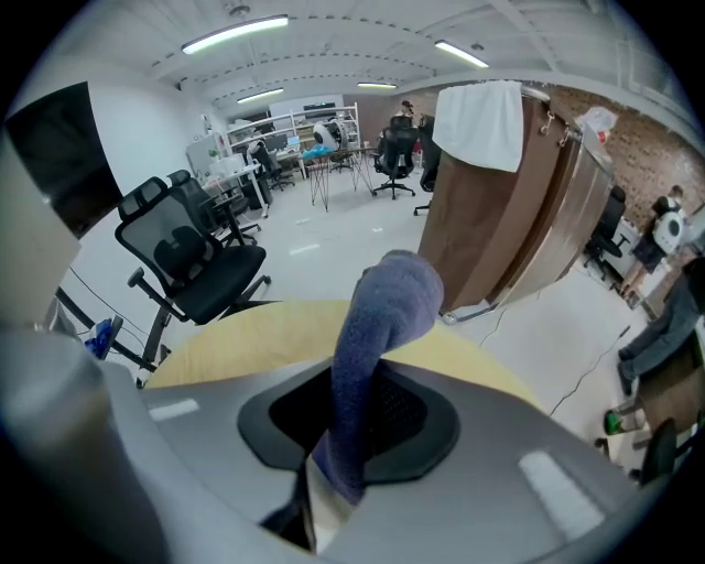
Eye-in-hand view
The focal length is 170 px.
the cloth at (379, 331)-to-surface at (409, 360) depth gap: 7.9 cm
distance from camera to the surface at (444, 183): 55.1 cm
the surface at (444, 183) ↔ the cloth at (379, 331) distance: 69.5 cm
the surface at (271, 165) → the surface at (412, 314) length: 401.7 cm
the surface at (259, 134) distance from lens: 343.0 cm
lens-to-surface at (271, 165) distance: 287.6 cm
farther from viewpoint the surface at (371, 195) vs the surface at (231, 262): the surface at (371, 195)
